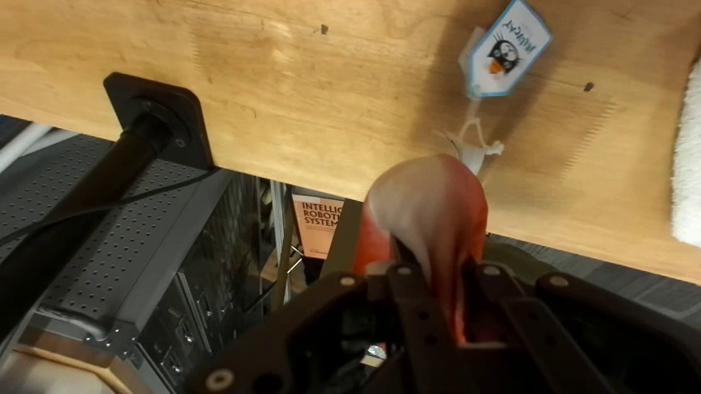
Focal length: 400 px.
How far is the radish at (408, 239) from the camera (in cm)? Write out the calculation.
Actual size ~ 5.2 cm
Endpoints: (359, 230), (481, 253)
Size in the image = sqrt((481 - 359)**2 + (253 - 230)**2) = 124 px
Distance = focal length * actual size / size in the image = 400 * 5.2 / 124 = 16.8 cm
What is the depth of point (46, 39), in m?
0.305
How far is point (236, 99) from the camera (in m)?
0.306
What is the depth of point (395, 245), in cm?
14.9
